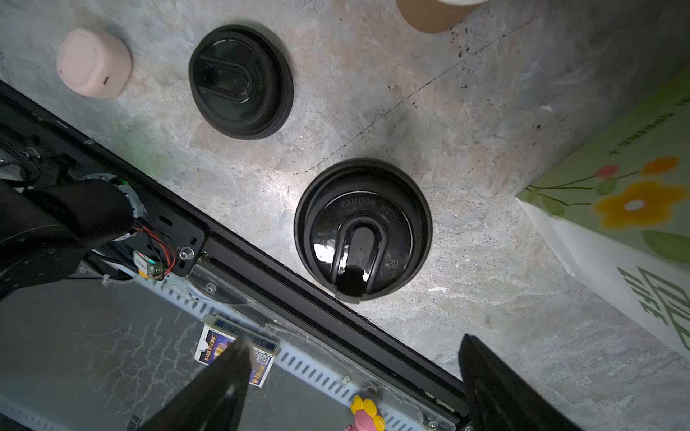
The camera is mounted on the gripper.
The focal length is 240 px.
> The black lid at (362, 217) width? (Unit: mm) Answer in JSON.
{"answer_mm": 81}
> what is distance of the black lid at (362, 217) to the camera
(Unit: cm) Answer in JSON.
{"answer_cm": 13.8}
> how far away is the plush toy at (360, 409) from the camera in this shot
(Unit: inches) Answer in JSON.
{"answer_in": 12.7}
